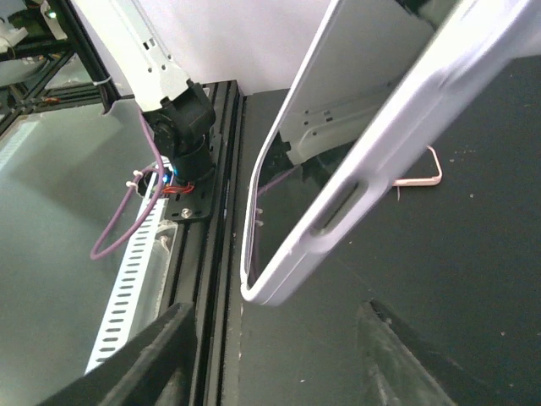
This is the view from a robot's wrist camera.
**From the camera's point of view, which is nearer: pixel x=378, y=261 or pixel x=116, y=106?**
pixel x=378, y=261

**please estimate depth for pixel x=167, y=301
Give it in centimetres.**
40.1 cm from the camera.

**Depth-wise, which is further back, pixel x=220, y=99 or pixel x=383, y=215?**
I think pixel x=220, y=99.

**Judge whether pixel x=456, y=164 lies more than 100 cm away from the camera. (yes/no)**
no

**Along the viewing direction, how far away is pixel x=325, y=364 in centimetres?**
Roughly 32.9 cm from the viewpoint.

**How far does pixel x=167, y=301 sit from pixel x=383, y=215 in centimetres?**
~29.7 cm

**Judging from the image, how far is pixel x=116, y=106 from pixel x=220, y=99 in centimetres?**
Best guess: 25.1 cm.

